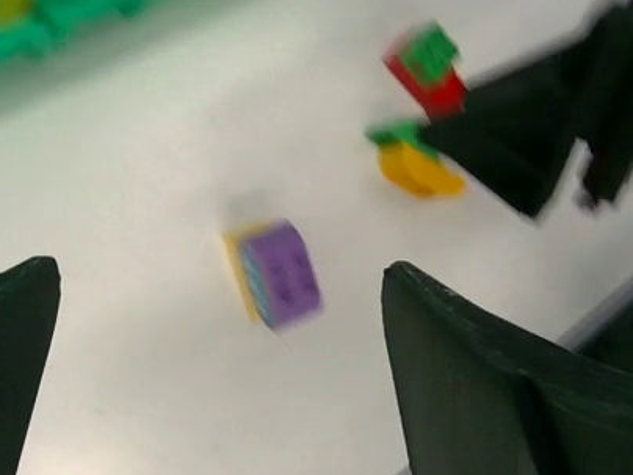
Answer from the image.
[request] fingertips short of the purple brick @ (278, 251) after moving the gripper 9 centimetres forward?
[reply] yep
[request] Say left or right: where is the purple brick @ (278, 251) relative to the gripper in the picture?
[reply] right
